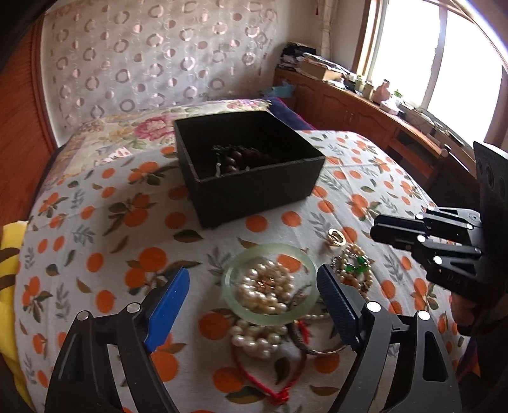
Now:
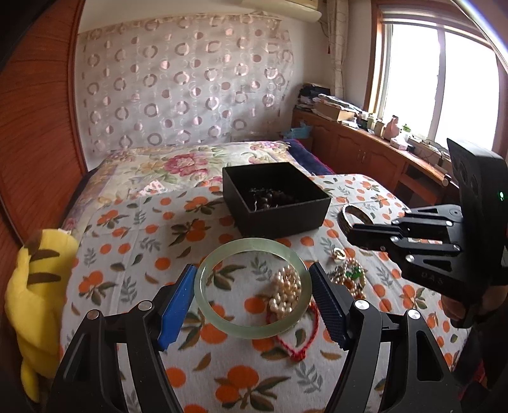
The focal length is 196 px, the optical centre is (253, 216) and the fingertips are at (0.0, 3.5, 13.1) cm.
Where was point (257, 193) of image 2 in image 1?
[222, 152]
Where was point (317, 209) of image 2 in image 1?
[304, 171]
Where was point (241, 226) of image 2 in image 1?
[195, 199]
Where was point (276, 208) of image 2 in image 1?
[247, 171]
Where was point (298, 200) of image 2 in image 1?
[279, 160]
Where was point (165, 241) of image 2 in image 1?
[100, 229]
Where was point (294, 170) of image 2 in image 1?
[273, 120]
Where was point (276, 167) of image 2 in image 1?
[248, 117]
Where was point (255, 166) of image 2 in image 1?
[220, 116]
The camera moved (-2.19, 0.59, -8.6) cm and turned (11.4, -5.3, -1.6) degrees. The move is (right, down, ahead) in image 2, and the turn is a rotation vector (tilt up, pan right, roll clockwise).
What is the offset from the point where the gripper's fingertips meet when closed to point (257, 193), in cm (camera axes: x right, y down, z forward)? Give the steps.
In image 1: (222, 152)
Lens distortion: too large to triangulate
Estimated depth ≈ 33.9 cm
Right of the camera = (x − centre x) × depth ÷ focal length = (257 − 253) × 33.9 ÷ 196 = 0.7 cm
Down from the camera = (y − centre y) × depth ÷ focal length = (193 − 216) × 33.9 ÷ 196 = -4.0 cm
From the fingertips = (right, down, depth) − fingertips = (0.7, -4.0, 33.9) − (0.0, 3.5, 13.1) = (0.7, -7.5, 20.8) cm
Between the fingers? no
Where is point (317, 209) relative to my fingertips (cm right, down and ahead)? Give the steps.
In image 1: (304, 171)
Lens distortion: small
Corrected for the turn = (304, 171) rotated by (-11.4, 5.3, 1.6) degrees = (323, 212)
Parallax in x = 323 − 317 = 6 px, too small to triangulate
Estimated depth ≈ 26.2 cm
Right of the camera ≈ 8.8 cm
Down from the camera ≈ -1.0 cm
From the fingertips = (right, down, depth) − fingertips = (8.8, -1.0, 26.2) − (0.0, 3.5, 13.1) = (8.8, -4.5, 13.1) cm
Between the fingers? no
